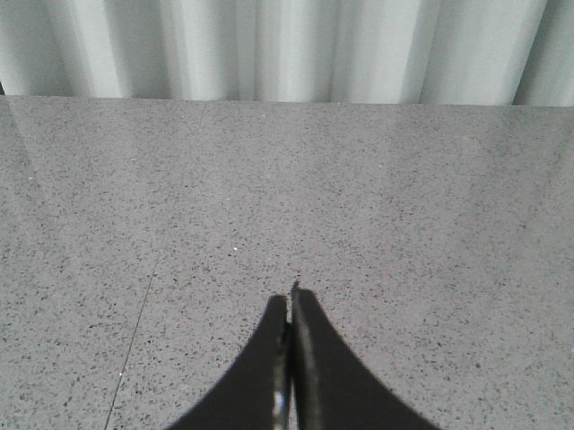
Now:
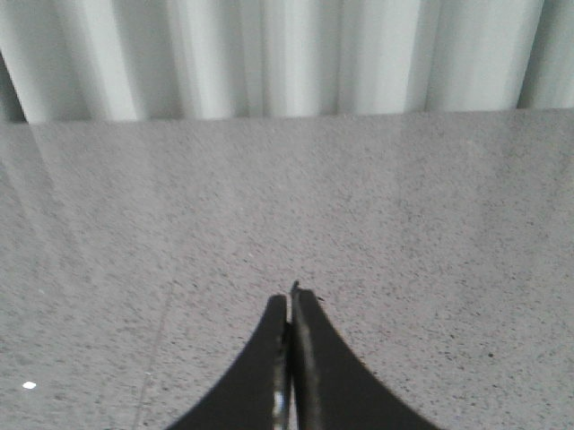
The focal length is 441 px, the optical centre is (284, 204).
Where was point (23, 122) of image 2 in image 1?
[1, 94]
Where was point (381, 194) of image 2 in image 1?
[373, 190]
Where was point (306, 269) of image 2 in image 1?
[292, 266]
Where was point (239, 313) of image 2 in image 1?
[221, 312]
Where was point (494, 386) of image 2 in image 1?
[480, 399]
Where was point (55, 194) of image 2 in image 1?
[30, 175]
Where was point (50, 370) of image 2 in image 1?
[17, 367]
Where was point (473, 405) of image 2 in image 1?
[457, 419]
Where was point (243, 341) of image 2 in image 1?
[223, 342]
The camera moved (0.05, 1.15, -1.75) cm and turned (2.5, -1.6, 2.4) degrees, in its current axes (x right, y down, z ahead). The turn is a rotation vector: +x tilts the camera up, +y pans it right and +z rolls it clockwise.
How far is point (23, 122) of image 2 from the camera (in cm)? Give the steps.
Same point in image 1: (1, 94)
Lens distortion: small
With the camera's turn undone = (1, 94) rotated by (-2.5, 1.6, -2.4) degrees = (17, 127)
Parallax in x = 17 - 23 = -6 px, too small to triangulate
Depth by eye ≈ 67.6 cm
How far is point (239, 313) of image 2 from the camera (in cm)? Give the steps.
Same point in image 1: (221, 312)
Lens distortion: small
With the camera's turn undone = (221, 312) rotated by (-2.5, 1.6, -2.4) degrees = (238, 335)
Parallax in y = 335 - 313 = 22 px
Pixels from centre = 335 - 204 = 131 px
Depth = (focal length · move down - pixels from centre · move ahead) / parallax = (441 · 1.15 - 131 · (-1.75)) / 22 = (507.15 - (-229.25)) / 22 = 736.4 / 22 = 33.5 cm
